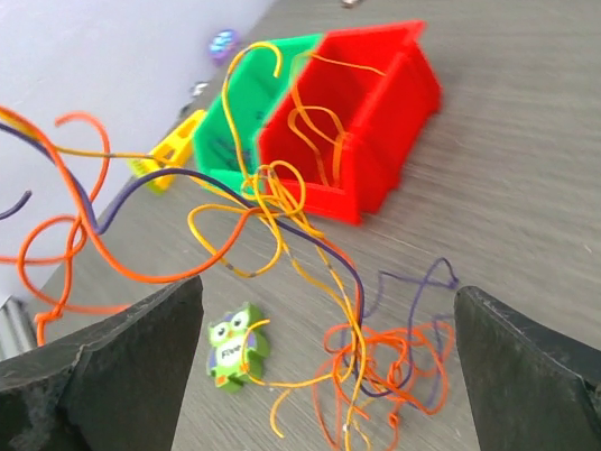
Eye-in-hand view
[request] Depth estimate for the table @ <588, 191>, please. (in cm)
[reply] 32.3 cm
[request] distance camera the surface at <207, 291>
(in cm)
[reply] 51.6 cm
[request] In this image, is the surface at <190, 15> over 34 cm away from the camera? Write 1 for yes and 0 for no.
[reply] 1
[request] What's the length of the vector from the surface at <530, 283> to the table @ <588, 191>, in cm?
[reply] 7.8 cm
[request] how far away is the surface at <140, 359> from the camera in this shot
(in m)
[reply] 0.106 m
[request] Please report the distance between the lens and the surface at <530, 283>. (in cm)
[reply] 31.3 cm
